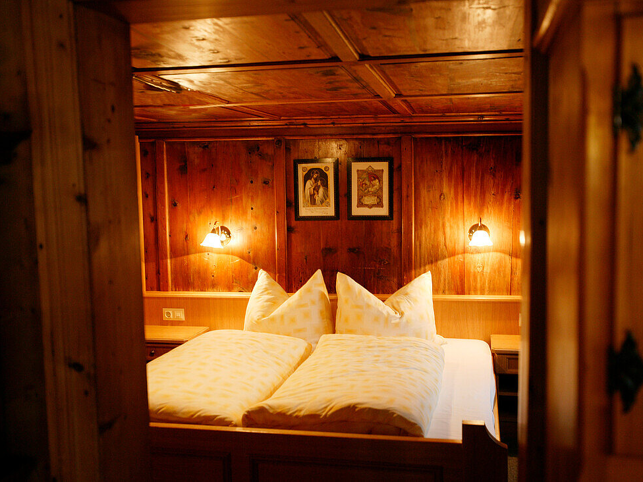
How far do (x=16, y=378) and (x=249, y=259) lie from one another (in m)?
3.19

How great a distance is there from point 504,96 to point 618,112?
2433mm

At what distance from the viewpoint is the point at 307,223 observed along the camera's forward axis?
14.2ft

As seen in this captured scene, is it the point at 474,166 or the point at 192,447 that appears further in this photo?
the point at 474,166

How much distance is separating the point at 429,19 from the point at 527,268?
2.92ft

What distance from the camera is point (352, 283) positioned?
13.1ft

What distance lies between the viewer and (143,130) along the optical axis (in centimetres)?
440

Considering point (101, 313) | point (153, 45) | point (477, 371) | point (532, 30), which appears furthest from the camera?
point (477, 371)

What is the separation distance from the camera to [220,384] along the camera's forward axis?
2709 mm

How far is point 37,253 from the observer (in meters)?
1.20

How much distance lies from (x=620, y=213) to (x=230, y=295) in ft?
12.8

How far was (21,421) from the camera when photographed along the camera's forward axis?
48.8 inches

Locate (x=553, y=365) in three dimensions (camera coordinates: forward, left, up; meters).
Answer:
(0.98, -0.45, -0.24)

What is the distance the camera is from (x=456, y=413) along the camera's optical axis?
268 centimetres

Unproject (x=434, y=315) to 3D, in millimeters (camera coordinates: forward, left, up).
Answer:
(4077, -913, -604)

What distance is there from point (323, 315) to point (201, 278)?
4.08 ft

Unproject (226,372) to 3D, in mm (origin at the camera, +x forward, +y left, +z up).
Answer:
(2889, 537, -748)

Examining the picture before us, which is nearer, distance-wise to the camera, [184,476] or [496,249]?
[184,476]

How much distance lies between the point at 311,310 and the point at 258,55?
2333 mm

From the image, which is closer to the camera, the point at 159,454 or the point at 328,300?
the point at 159,454

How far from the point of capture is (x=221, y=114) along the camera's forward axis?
364 cm

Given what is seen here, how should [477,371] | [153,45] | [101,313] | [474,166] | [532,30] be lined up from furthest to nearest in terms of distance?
[474,166]
[477,371]
[153,45]
[101,313]
[532,30]

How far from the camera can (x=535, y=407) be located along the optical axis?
1.06 metres
